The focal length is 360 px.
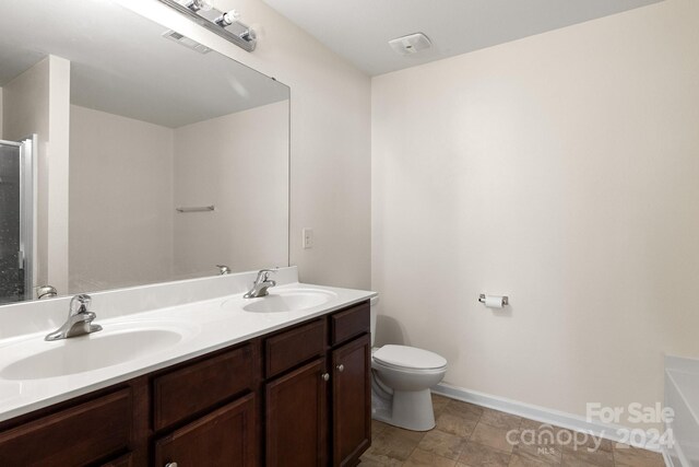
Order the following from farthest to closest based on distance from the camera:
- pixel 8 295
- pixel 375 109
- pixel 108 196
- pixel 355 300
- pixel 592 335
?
1. pixel 375 109
2. pixel 592 335
3. pixel 355 300
4. pixel 108 196
5. pixel 8 295

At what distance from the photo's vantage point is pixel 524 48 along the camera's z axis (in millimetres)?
2215

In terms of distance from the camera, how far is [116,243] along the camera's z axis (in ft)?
4.39

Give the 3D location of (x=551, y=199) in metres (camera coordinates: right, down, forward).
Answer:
(1.21, -0.20, 2.14)

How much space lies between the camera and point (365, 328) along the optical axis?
171 centimetres

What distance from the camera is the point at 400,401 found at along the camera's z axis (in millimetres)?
2119

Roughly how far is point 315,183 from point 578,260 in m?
1.63

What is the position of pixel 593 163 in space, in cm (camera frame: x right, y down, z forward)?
(139, -40, 203)

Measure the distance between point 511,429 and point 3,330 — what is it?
237 cm

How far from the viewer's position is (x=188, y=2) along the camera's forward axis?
4.80 ft

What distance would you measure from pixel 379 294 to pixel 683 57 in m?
2.23

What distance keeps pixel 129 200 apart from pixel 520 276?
7.05 feet

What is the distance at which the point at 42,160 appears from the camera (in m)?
1.13

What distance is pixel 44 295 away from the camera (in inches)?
44.5

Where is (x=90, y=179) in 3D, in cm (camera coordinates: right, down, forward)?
(-90, -19, 124)

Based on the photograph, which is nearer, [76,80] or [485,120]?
[76,80]

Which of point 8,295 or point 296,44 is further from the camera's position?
point 296,44

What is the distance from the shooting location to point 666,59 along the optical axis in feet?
6.08

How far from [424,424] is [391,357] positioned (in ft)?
1.39

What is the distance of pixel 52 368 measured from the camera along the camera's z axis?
0.97 metres

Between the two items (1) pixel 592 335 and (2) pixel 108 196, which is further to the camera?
(1) pixel 592 335

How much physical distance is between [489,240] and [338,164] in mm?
1127

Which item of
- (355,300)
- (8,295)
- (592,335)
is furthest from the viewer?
(592,335)
